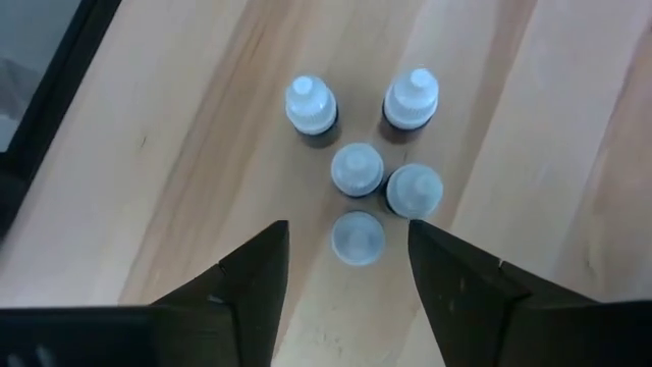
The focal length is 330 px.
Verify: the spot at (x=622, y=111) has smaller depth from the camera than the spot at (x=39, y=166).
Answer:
yes
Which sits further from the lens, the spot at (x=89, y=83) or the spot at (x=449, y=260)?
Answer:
the spot at (x=89, y=83)
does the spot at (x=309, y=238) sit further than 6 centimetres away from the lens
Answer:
yes
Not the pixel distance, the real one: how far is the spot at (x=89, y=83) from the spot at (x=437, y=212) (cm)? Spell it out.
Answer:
eighteen centimetres
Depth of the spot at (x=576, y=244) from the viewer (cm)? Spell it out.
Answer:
thirteen centimetres
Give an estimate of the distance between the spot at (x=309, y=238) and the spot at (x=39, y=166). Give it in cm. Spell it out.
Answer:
fourteen centimetres
